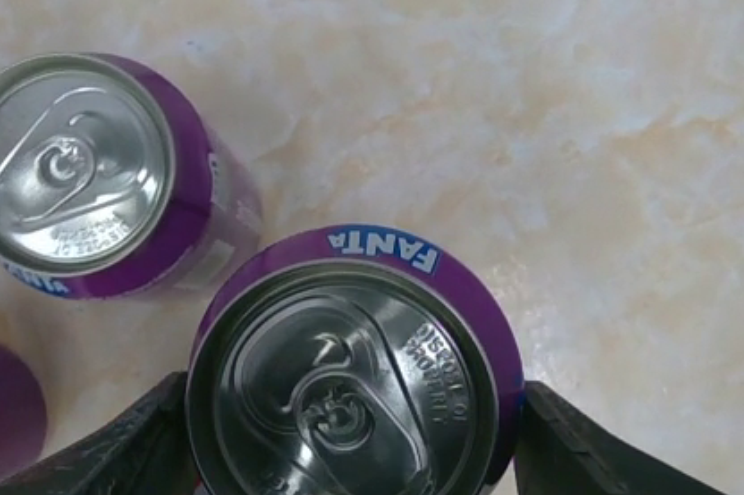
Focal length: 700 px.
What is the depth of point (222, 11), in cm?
28.2
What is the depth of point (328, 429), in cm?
12.3
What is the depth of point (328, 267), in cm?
12.1
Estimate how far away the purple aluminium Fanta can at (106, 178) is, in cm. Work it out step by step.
Real size: about 6.0 cm
Opposite edges: (6, 267), (190, 105)
Size in the image = sqrt((190 - 6)^2 + (267 - 105)^2) = 245 px
Depth = focal length * real size / size in the image = 700 * 6.0 / 245 = 17.1 cm
